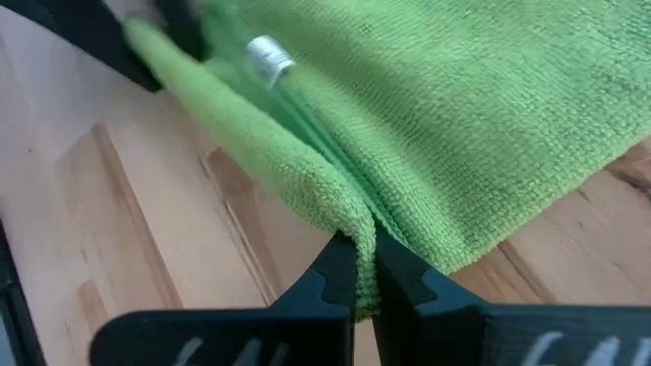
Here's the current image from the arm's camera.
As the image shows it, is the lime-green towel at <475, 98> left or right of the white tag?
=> right
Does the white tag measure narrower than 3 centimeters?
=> yes
